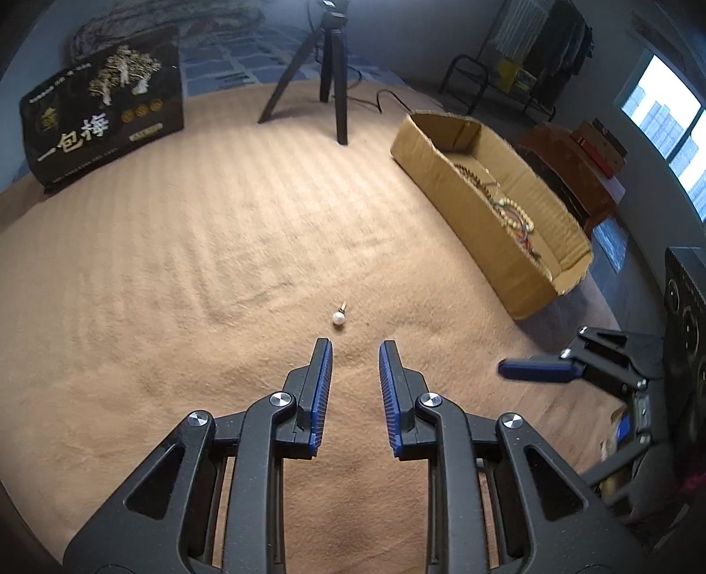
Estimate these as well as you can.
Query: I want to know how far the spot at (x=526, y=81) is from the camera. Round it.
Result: 55 inches.
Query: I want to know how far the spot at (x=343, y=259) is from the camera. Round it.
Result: 9 inches.
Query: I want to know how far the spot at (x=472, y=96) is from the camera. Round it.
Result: 68 inches.
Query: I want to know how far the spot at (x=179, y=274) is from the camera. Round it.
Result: 7 inches.
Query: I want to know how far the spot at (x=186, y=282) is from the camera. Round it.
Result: 7 inches.
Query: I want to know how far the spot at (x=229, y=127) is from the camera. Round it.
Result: 11 inches.
